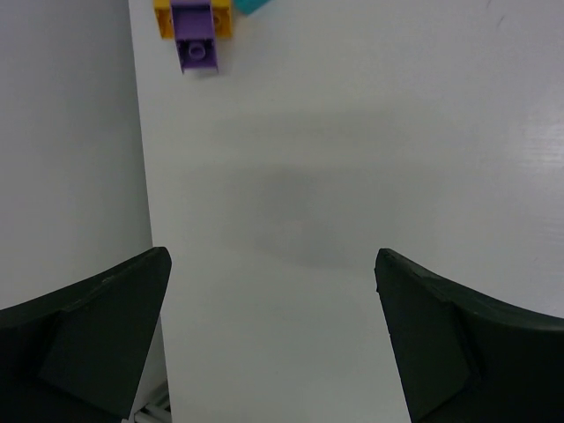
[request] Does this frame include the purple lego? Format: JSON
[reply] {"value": true}
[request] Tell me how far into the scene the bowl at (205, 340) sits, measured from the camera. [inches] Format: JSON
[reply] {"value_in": null}
